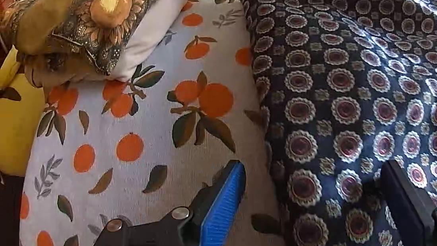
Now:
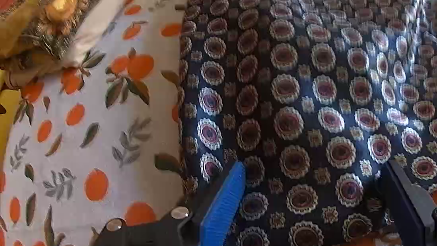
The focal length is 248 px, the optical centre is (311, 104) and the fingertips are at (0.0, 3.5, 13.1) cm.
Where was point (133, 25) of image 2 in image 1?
[196, 41]
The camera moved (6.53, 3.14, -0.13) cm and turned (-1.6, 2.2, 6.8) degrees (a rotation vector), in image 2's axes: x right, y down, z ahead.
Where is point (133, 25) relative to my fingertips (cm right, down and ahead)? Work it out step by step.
Match in image 1: (196, 41)
Lens distortion: too large to triangulate
Depth by eye ≈ 19.4 cm
Right of the camera ≈ -18.2 cm
Down from the camera ≈ -8.0 cm
Offset = (right, down, depth) − fingertips = (-18.2, -8.0, 19.4) − (0.0, 3.5, 13.1) = (-18.2, -11.5, 6.3) cm
If I closed now, would that point be between the fingertips? no
